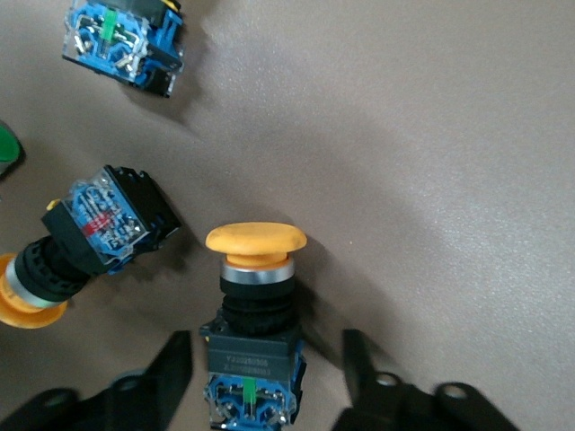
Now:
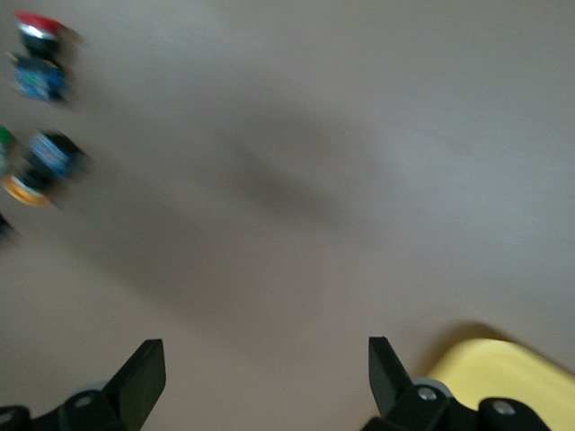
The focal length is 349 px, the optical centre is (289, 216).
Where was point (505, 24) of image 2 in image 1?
out of view
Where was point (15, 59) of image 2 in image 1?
out of view
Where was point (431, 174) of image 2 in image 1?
out of view
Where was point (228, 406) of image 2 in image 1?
out of view
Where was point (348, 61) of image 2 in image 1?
out of view
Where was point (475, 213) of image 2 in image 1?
out of view
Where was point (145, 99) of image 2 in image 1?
[379, 128]
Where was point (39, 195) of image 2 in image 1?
[51, 305]
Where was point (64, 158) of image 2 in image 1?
[139, 236]
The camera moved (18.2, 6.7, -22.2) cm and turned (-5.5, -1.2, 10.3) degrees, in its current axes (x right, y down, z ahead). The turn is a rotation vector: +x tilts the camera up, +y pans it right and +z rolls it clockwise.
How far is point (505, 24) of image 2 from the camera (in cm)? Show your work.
Match in image 1: out of view, so can't triangulate
Depth ≈ 28.6 cm
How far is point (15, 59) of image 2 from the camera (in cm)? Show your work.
Match in image 1: out of view, so can't triangulate
Depth ≈ 34.5 cm
